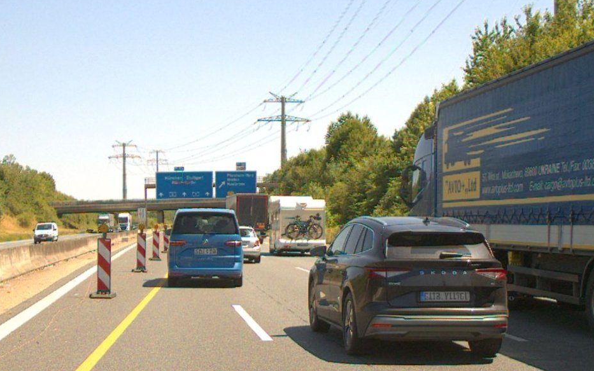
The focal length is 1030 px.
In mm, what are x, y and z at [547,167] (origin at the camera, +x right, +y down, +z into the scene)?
(3888, -268, 16332)

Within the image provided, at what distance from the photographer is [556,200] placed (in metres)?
15.9

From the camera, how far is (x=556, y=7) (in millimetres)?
65199

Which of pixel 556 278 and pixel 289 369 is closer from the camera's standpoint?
pixel 289 369

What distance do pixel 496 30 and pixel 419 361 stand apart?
63708mm

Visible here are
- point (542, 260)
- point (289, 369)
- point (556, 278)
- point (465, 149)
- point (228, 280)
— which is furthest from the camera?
point (228, 280)

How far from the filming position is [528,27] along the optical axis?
218ft

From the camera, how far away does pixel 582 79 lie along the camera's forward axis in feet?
49.7

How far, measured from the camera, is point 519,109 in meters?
17.5

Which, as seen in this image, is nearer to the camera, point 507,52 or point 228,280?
point 228,280

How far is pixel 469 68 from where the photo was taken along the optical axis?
72.2 metres

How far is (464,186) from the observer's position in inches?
806

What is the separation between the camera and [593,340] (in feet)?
46.9

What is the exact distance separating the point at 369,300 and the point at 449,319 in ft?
2.90

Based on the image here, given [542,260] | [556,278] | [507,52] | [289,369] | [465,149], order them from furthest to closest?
[507,52], [465,149], [542,260], [556,278], [289,369]

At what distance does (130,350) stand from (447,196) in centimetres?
1081

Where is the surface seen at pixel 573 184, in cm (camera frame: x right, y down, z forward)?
(403, -1, 1532)

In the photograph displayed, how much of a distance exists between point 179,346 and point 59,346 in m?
1.51

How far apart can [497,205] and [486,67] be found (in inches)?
1976

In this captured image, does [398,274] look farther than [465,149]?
No

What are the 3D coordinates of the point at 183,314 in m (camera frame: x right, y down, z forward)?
(-1.95, 2.11, 17.50)

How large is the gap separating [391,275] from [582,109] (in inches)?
205

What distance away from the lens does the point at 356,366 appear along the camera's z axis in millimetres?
11199
